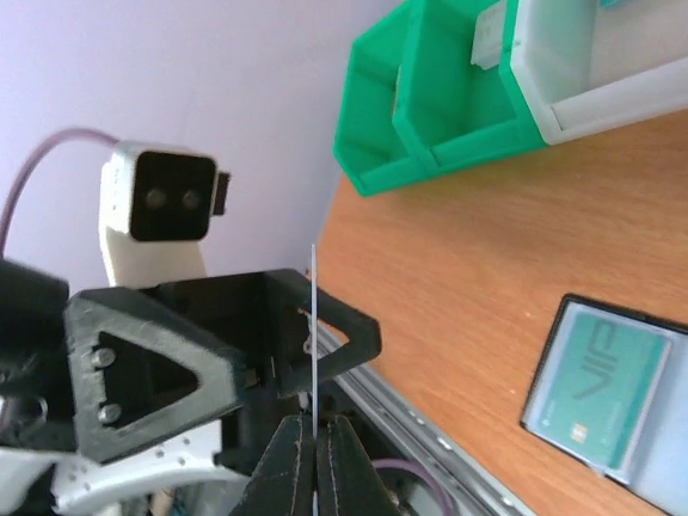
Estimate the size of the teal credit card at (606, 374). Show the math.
True span ≈ 8.9 cm
Opposite edges: (576, 454), (626, 324)
Apparent span = √((626 - 576)² + (454 - 324)²) = 139 px
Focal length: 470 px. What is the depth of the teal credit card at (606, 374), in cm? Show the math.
Depth = focal length · true span / apparent span = 470 · 8.9 / 139 = 30.1 cm
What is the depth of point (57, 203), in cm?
59.4
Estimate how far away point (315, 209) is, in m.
0.744
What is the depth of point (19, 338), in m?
0.240
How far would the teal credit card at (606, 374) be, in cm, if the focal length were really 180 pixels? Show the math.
Depth = focal length · true span / apparent span = 180 · 8.9 / 139 = 11.5 cm
